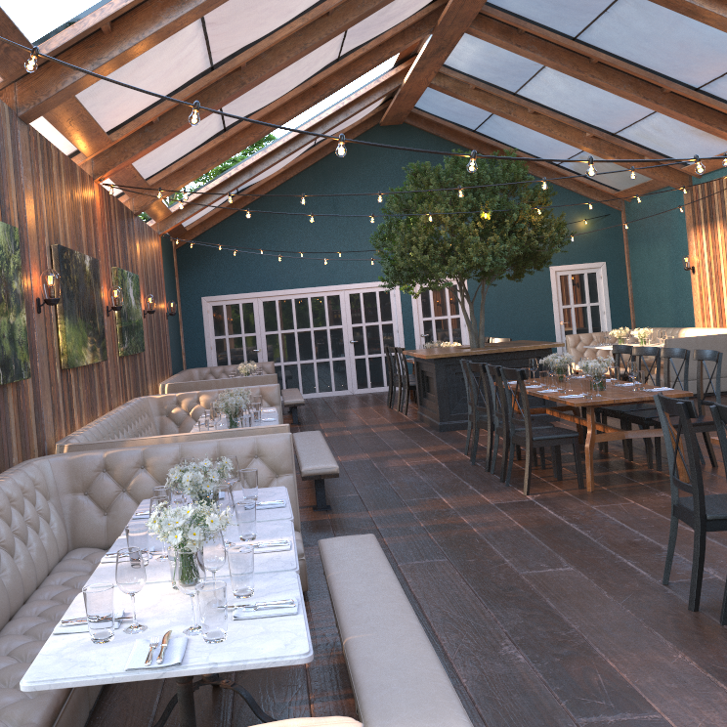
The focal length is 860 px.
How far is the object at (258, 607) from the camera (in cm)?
272.6
